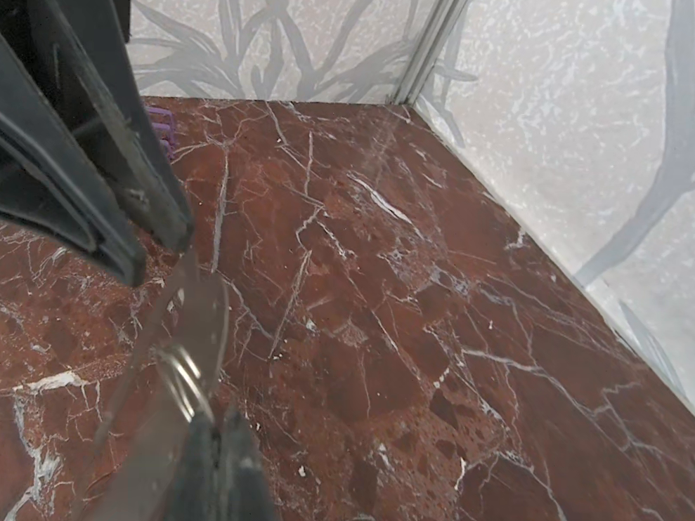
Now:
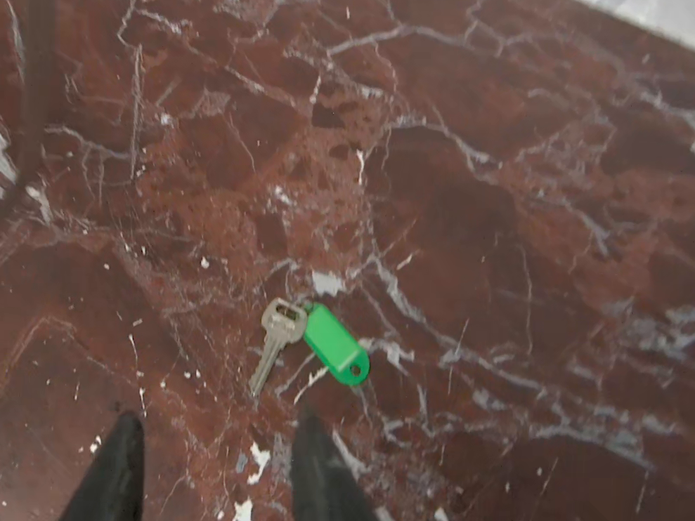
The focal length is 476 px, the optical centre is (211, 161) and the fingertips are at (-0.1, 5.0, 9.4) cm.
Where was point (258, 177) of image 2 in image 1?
[369, 425]
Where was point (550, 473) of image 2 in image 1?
out of view
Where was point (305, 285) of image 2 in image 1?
out of view
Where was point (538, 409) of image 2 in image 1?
out of view
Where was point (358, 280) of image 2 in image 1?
out of view
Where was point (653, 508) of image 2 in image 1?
out of view
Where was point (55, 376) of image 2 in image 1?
[158, 486]
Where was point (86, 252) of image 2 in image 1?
[214, 397]
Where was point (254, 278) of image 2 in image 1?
[337, 514]
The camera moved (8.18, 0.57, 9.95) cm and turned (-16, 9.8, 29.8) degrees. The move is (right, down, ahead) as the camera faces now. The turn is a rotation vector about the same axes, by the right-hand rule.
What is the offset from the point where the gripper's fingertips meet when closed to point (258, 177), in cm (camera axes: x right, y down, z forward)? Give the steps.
In image 1: (369, 425)
Lens distortion: small, but non-square pixels can throw off triangulation
Depth ~ 34.7 cm
Right of the camera = (x - centre x) * depth / focal length = (258 - 211) * 34.7 / 476 = 3.4 cm
Down from the camera = (y - centre y) * depth / focal length = (177 - 161) * 34.7 / 476 = 1.2 cm
Offset = (right, down, depth) - fingertips = (3.4, 1.2, 34.7) - (-0.1, 5.0, 9.4) = (3.5, -3.8, 25.3) cm
If I closed now, would that point be between the fingertips? no
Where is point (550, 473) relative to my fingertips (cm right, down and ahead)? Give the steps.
In image 1: out of view, so can't triangulate
Depth ~ 23.6 cm
Right of the camera ~ 16.9 cm
Down from the camera ~ 14.5 cm
Offset = (right, down, depth) - fingertips = (16.9, 14.5, 23.6) - (-0.1, 5.0, 9.4) = (17.0, 9.5, 14.2) cm
If I closed now, would that point be between the fingertips? no
